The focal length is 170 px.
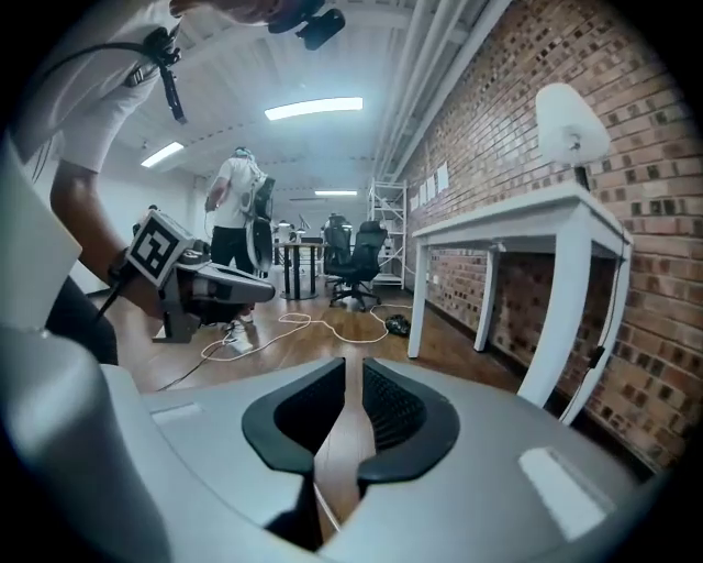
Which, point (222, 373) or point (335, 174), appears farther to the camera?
point (335, 174)

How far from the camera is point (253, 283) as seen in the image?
193mm

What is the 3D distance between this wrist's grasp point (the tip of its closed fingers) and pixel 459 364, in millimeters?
1059

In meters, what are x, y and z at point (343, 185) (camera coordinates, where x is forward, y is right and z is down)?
(5.003, -0.346, -3.017)

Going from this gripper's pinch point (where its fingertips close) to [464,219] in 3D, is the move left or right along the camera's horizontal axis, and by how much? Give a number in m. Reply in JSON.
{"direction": "right", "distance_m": 0.323}

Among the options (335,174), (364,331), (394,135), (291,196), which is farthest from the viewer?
(291,196)

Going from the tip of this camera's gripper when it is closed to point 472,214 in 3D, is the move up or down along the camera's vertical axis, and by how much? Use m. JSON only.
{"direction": "up", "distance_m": 0.219}

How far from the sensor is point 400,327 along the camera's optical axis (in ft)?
4.001

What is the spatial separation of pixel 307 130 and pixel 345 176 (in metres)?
2.046

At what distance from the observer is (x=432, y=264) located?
5.998 feet

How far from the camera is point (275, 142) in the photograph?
2.693 meters

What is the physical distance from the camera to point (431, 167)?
1699 mm

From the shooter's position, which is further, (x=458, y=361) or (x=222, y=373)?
(x=458, y=361)

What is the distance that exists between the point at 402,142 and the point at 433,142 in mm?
1183

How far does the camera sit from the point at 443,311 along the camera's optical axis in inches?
60.69

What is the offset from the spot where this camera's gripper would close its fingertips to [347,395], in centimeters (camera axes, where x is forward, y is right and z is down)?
(54.6, -2.1, 47.4)

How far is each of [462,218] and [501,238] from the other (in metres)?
0.124

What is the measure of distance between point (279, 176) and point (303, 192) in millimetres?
931

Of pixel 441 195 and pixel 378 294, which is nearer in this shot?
pixel 441 195

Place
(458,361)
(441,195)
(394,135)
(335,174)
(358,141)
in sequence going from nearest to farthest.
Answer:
1. (458,361)
2. (441,195)
3. (394,135)
4. (358,141)
5. (335,174)

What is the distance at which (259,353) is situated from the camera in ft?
2.975

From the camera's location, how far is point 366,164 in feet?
12.056

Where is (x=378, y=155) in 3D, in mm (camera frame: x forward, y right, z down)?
(2728, 467, -2325)

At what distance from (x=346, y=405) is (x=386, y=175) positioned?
4308mm

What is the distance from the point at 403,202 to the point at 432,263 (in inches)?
59.34

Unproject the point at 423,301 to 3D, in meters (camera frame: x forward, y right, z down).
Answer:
(0.871, 0.384, 0.133)

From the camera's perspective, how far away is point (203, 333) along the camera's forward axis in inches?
39.82
